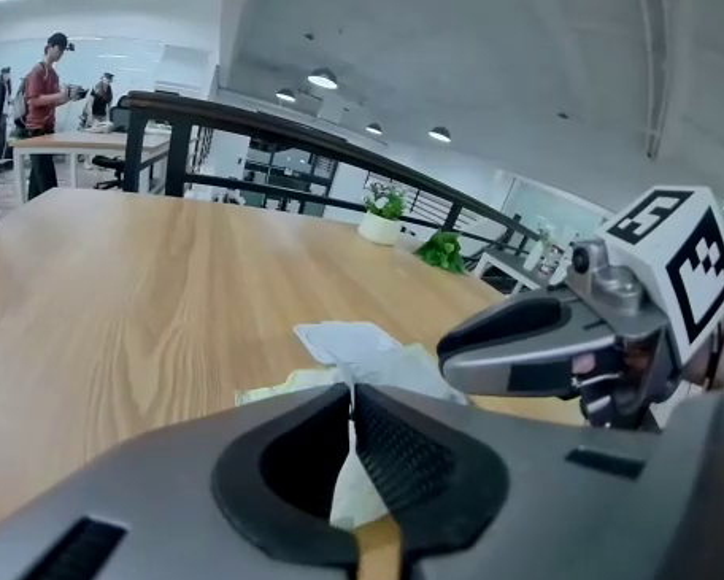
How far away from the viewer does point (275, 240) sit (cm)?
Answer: 47.2
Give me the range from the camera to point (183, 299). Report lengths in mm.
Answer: 242
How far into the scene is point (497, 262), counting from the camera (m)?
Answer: 1.473
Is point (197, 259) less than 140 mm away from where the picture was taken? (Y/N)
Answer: N
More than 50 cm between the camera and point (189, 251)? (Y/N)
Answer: N
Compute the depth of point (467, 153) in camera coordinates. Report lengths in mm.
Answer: 5530
